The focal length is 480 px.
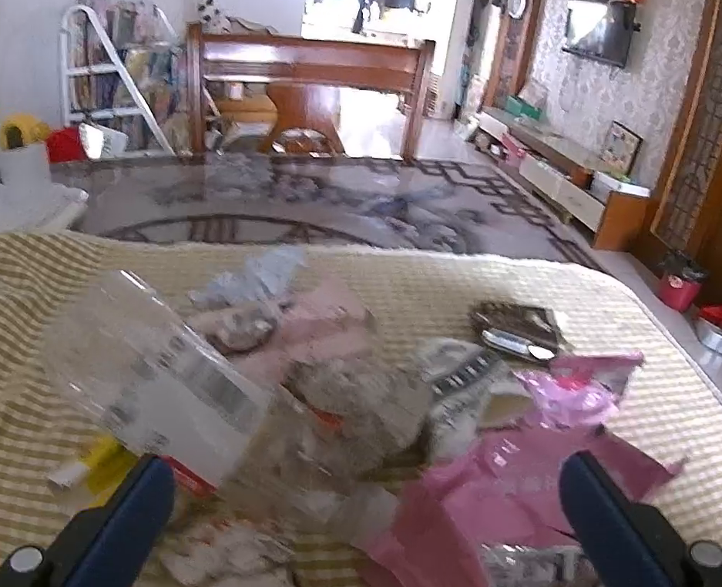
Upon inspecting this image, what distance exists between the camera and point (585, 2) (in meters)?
3.061

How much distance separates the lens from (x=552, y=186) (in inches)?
128.56

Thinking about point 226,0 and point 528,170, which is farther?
point 528,170

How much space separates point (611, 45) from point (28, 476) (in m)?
3.921

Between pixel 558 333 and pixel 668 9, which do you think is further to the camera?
pixel 668 9

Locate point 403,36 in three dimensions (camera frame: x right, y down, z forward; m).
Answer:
(0.454, -2.840, 4.652)

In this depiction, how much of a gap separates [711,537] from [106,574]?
1.314 feet

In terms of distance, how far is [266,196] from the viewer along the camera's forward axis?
703 mm

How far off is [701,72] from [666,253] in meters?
1.191

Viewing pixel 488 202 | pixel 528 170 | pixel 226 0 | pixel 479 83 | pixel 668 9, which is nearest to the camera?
pixel 488 202

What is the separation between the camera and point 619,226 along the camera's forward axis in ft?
8.834

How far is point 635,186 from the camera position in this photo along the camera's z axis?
2564 mm

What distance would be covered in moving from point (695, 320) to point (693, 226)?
630mm

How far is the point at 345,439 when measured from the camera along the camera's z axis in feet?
0.961

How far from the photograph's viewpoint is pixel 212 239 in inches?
22.31

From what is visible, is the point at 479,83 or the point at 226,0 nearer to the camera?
the point at 226,0

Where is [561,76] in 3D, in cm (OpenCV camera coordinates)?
(177.4, -197.3, 365.4)

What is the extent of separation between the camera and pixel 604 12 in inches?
112.64

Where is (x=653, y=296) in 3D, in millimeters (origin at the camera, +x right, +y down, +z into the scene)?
(1605, -11, 2249)

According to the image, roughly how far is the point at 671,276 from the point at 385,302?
2533mm

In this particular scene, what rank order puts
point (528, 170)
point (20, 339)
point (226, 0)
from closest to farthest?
point (20, 339) → point (226, 0) → point (528, 170)

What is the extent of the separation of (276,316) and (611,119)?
11.797 ft

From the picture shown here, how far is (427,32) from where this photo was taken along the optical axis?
466.2cm
